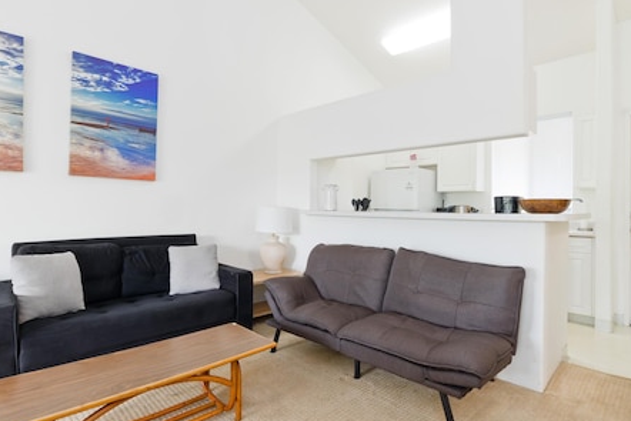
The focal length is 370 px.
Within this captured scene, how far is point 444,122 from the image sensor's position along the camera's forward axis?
259cm

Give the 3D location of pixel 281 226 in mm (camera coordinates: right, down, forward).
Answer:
(-331, 160, 3722)

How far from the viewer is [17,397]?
148cm

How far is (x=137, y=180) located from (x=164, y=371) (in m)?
1.98

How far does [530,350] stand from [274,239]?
2.45 metres

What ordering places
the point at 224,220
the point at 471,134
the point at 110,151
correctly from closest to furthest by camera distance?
the point at 471,134, the point at 110,151, the point at 224,220

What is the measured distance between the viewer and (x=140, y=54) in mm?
3208

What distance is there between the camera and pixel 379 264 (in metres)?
2.82

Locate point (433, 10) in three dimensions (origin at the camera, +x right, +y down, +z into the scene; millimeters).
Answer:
(1244, -2098, 3823)

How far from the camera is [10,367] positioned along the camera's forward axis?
6.57 ft

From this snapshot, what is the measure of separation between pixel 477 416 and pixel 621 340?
2.01 meters

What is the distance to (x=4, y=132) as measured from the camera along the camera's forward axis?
102 inches

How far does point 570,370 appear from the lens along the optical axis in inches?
99.0

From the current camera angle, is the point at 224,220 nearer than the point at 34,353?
No

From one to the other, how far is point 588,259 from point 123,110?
4.44m

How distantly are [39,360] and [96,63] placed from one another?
7.17 feet

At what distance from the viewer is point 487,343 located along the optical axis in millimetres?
1957

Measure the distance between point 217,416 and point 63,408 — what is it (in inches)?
31.9

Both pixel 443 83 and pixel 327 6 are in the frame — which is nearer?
pixel 443 83

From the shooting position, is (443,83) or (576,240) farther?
(576,240)

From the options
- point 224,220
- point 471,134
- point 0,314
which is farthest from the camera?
point 224,220

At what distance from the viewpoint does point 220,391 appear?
2.29m

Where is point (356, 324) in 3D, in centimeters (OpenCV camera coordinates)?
(26, 72, 232)
